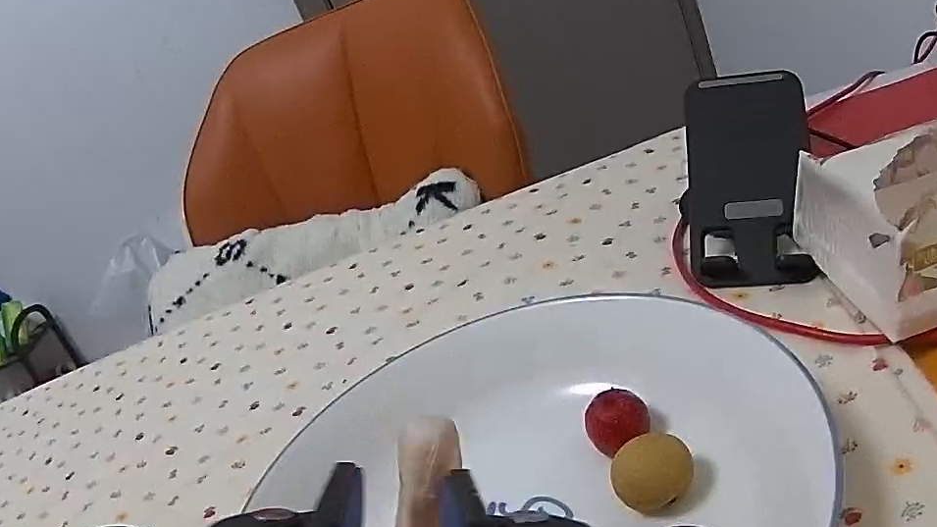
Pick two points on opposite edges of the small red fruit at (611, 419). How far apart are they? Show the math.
Real size ≈ 2.3 cm
Endpoints: (588, 436), (641, 399)
Size in the image = √((641 - 588)² + (436 - 399)²) = 65 px
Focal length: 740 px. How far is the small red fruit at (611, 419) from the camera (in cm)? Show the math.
Depth = focal length × real size / size in the image = 740 × 2.3 / 65 = 26.2 cm
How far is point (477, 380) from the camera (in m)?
0.301
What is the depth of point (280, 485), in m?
0.276
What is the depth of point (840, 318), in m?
0.266
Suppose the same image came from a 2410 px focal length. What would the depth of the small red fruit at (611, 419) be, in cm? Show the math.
Depth = focal length × real size / size in the image = 2410 × 2.3 / 65 = 85.3 cm
